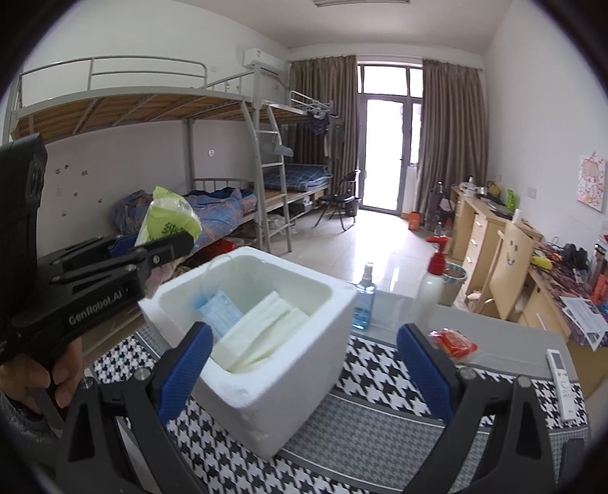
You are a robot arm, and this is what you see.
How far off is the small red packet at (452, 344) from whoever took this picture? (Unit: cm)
32.0
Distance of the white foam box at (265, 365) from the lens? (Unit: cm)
15.0
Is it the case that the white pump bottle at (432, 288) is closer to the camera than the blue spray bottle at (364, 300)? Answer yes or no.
Yes.
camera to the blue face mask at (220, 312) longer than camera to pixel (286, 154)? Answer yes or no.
No.
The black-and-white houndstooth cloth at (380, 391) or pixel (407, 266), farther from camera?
pixel (407, 266)
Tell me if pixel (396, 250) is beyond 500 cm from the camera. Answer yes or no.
No.
